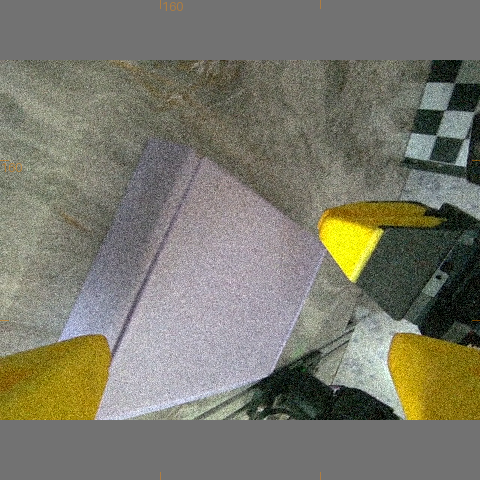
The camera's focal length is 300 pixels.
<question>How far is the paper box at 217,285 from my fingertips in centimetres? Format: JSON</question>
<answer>{"value_cm": 8.8}</answer>
